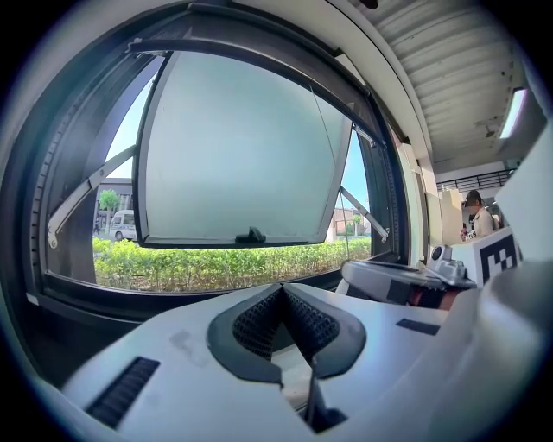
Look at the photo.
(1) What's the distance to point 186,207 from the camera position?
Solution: Close to 372mm.
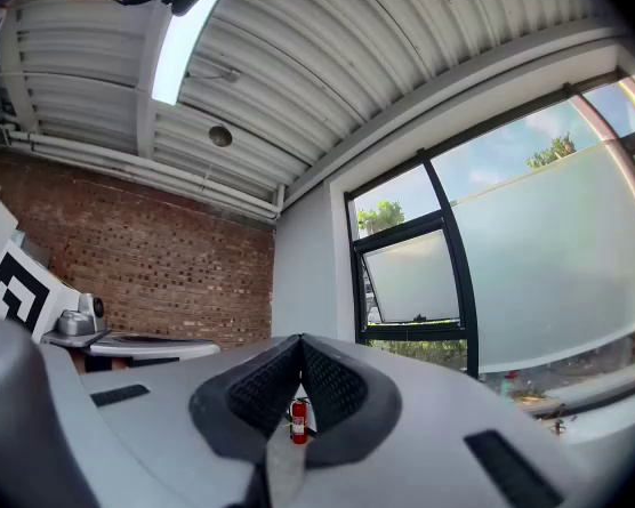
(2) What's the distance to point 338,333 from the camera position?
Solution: Close to 1333mm.
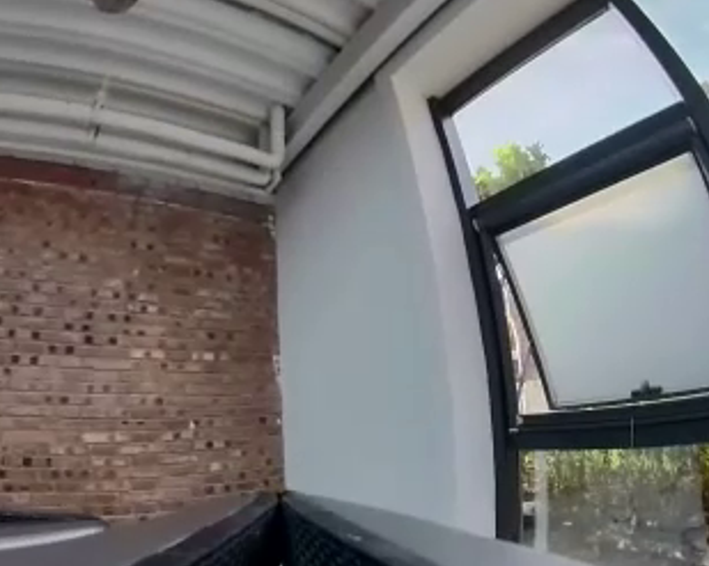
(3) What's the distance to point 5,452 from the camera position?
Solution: Close to 905mm.
